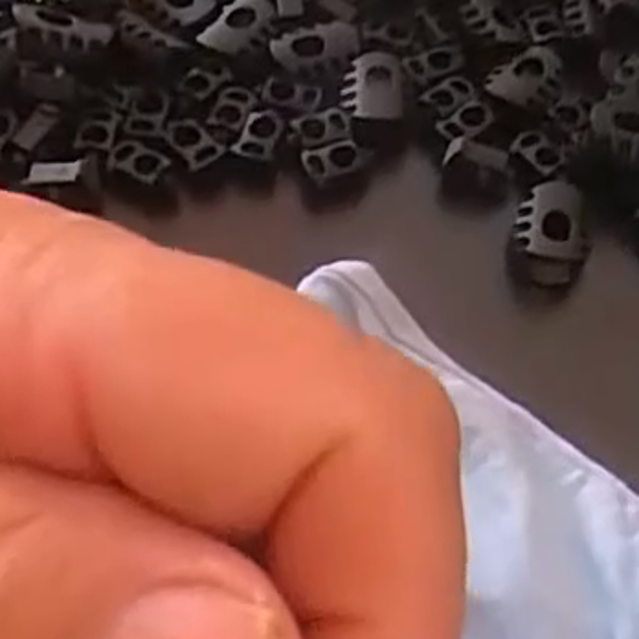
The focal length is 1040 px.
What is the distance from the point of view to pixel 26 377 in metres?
0.085

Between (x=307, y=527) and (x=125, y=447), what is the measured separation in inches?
0.63

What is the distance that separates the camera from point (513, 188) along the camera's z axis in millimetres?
239

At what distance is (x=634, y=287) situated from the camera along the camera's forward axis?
0.233 meters

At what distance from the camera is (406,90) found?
9.90 inches

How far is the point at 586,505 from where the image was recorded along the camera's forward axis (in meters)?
0.192

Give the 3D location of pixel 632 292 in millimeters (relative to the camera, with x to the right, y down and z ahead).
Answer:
(71, -6, 233)

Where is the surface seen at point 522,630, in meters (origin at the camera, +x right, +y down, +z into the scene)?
(0.034, 0.052, 0.171)

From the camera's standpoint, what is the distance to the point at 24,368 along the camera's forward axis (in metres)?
0.084

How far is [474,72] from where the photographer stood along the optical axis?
0.831 feet

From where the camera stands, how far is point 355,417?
0.266 ft

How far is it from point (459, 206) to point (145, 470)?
0.174 meters

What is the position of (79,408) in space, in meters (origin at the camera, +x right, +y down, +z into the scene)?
(-0.019, 0.007, 0.084)

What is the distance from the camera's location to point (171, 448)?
0.274 ft

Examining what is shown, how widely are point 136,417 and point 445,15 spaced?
20.2 cm

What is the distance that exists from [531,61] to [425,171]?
38 mm

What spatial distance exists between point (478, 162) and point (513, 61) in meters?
0.034
